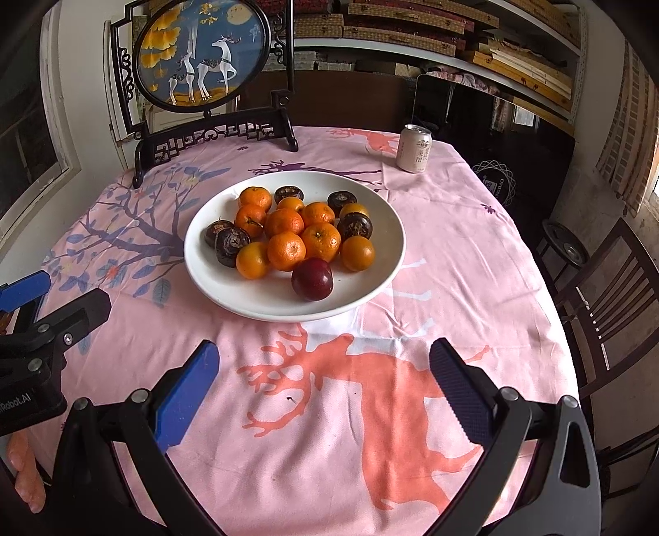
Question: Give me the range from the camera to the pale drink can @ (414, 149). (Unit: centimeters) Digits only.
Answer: 42.8

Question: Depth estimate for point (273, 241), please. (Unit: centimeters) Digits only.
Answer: 24.1

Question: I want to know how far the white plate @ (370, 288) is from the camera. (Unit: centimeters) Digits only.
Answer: 23.2

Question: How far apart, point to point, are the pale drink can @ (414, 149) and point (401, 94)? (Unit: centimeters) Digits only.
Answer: 77.2

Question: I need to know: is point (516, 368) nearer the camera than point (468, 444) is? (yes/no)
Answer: No

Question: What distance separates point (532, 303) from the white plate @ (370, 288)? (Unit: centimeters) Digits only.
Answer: 22.5

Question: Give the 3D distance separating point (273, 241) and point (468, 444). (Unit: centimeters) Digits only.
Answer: 26.3

